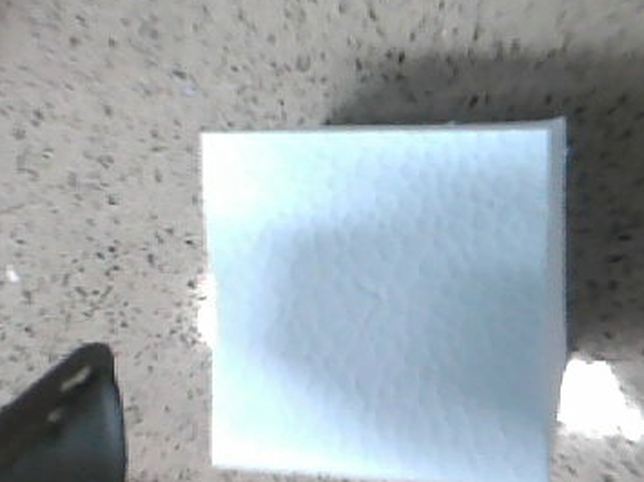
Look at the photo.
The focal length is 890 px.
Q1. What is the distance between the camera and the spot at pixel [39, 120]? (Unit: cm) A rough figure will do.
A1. About 24 centimetres from the camera.

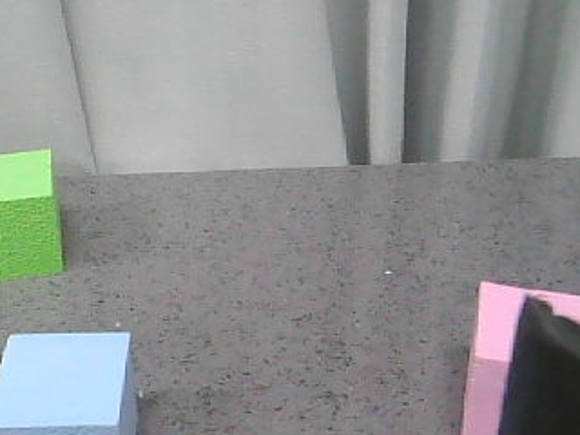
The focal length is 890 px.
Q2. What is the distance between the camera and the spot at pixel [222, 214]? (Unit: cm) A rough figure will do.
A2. About 63 centimetres from the camera.

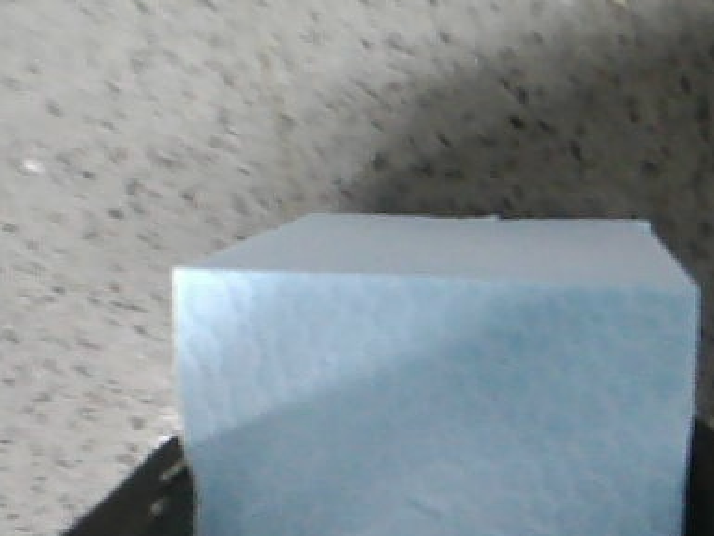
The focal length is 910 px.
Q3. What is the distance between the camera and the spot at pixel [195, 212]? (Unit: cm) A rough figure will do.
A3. About 18 centimetres from the camera.

